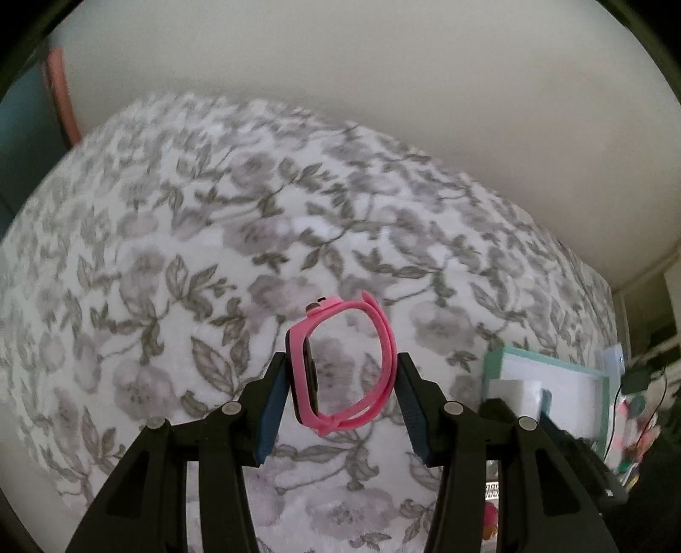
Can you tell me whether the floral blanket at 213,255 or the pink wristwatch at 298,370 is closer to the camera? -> The pink wristwatch.
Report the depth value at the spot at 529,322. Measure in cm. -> 27.0 centimetres.
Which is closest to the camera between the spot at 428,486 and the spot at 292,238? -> The spot at 428,486.
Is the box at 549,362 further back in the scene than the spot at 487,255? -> No.
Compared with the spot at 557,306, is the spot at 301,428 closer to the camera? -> Yes.
